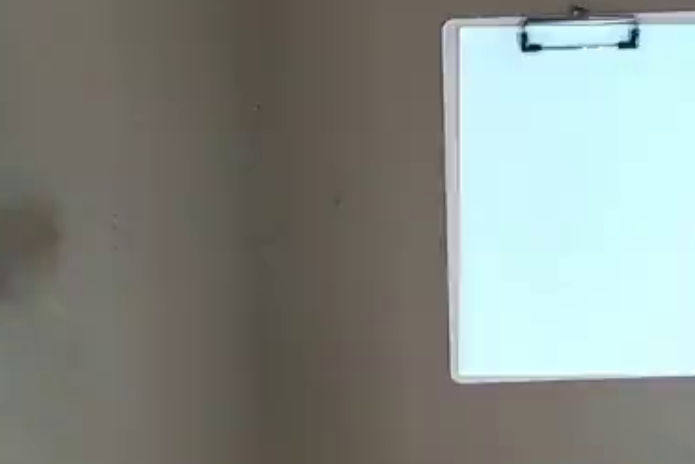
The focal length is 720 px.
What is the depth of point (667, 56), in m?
0.590
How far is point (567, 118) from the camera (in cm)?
59.9
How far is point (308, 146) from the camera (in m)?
0.605
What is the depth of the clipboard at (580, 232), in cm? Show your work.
Physical size ≈ 31.4 cm
Edge pixels: (580, 8), (580, 379)
Apparent size = 379 - 8 = 371 px
Depth = focal length · physical size / apparent size = 720 · 31.4 / 371 = 60.9 cm
